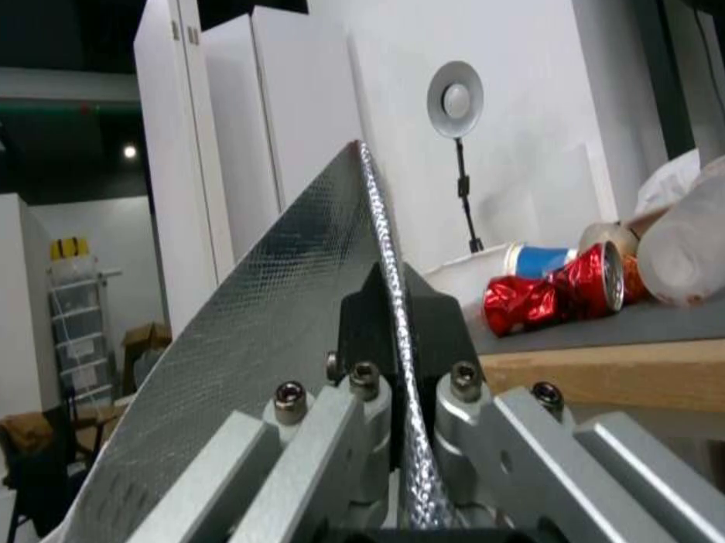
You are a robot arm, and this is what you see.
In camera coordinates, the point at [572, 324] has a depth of 36.5 cm.
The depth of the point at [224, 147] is 141.9 cm.
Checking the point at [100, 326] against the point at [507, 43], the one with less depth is the point at [507, 43].
